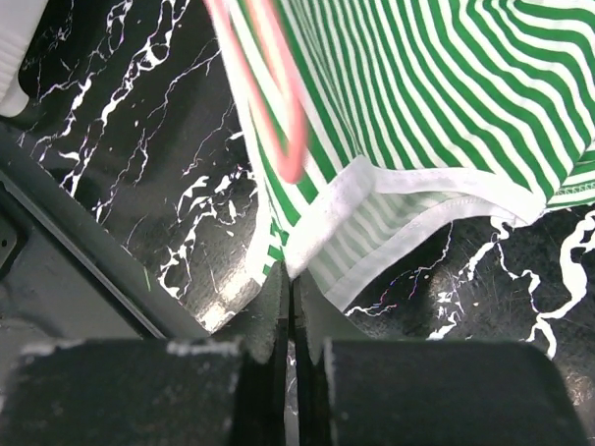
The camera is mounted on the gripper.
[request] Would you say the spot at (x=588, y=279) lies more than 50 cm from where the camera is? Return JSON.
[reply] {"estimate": false}
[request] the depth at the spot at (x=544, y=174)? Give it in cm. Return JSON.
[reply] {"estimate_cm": 20.6}
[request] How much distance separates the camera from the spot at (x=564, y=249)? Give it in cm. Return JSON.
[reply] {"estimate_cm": 21.5}
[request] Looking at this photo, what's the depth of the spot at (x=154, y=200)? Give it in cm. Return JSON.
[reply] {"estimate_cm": 29.0}
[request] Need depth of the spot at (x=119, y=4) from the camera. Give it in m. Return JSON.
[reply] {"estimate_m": 0.316}
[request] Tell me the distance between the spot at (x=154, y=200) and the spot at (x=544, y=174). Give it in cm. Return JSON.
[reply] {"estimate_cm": 25.6}
